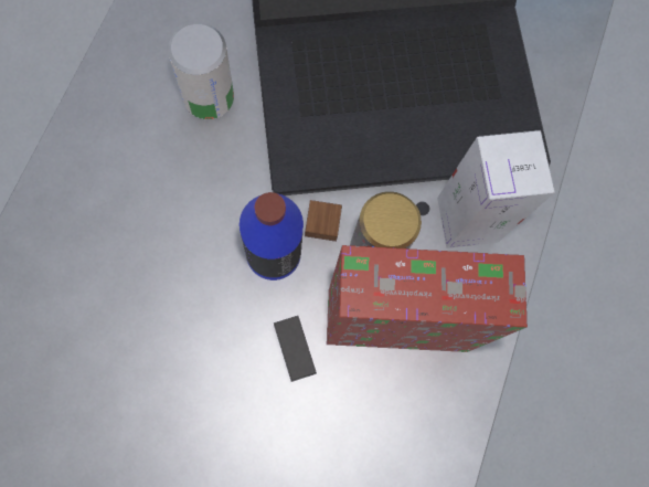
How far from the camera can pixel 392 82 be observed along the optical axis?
0.87 m

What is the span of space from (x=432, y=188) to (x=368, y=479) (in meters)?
0.36

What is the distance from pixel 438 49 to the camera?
887mm

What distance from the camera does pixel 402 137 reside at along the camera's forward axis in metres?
0.85

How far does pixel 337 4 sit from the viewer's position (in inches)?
34.50

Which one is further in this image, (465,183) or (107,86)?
(107,86)

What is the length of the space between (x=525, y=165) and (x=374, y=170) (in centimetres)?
22.2

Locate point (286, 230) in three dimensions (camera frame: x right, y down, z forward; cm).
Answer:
(-3.8, -1.3, 67.0)

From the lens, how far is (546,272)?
5.365 ft

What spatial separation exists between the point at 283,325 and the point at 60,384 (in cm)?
26.5

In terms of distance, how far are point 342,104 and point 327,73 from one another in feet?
0.16

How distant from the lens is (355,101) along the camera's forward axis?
862 millimetres

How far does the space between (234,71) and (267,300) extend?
31.1cm

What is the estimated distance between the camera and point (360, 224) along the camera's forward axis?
70.6 centimetres

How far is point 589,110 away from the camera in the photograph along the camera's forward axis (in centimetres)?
175.9

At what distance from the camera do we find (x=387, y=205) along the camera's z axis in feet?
2.33

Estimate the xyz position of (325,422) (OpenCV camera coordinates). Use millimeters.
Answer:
(1, 205, 765)

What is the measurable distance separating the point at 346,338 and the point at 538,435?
0.99m

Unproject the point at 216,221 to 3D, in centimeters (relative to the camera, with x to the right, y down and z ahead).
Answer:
(-13.3, -2.7, 82.1)
